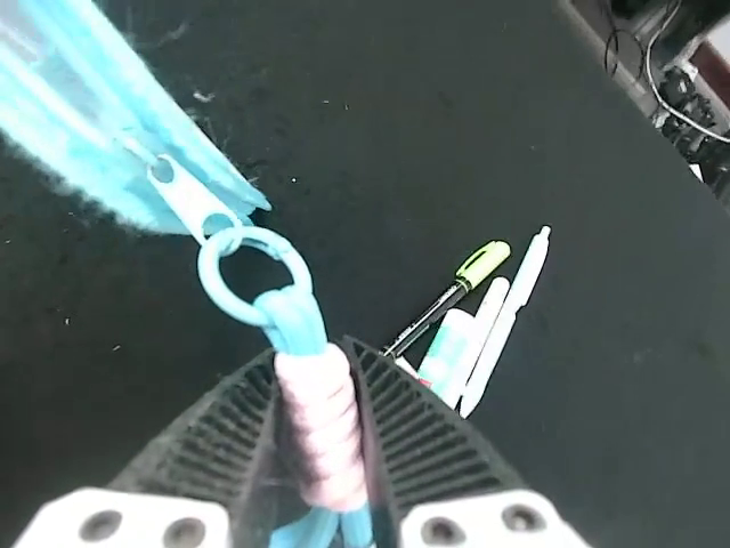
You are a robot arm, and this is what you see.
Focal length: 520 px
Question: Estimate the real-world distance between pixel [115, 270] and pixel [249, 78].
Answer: Estimated: 13.7 centimeters.

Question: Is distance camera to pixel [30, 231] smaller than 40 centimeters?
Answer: Yes.

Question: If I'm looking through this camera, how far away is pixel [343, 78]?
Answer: 33.3 centimeters.

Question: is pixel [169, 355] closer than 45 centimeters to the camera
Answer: Yes.

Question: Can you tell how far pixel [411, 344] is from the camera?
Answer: Maybe 31.2 centimeters.

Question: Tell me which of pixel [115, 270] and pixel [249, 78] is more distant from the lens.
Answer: The more distant is pixel [249, 78].

